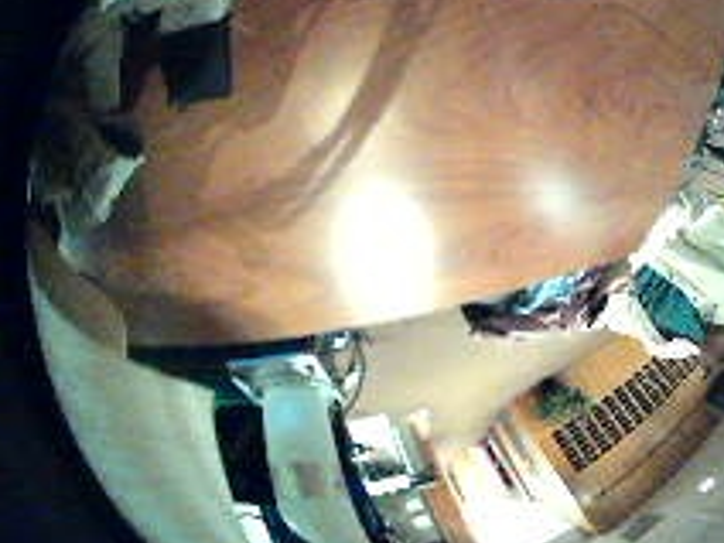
Work out how far the spot at pixel x=623, y=322 is from the camera's viewpoint. Answer: 0.51 meters
Work out how far the spot at pixel x=691, y=237 is from the camera's viewpoint. Answer: 0.28 meters
Work out how far the spot at pixel x=623, y=442 is from the camera's viewpoint. Answer: 2.38 meters
Work out how far the spot at pixel x=360, y=432 is from the camera's viewpoint. Answer: 2.47 meters
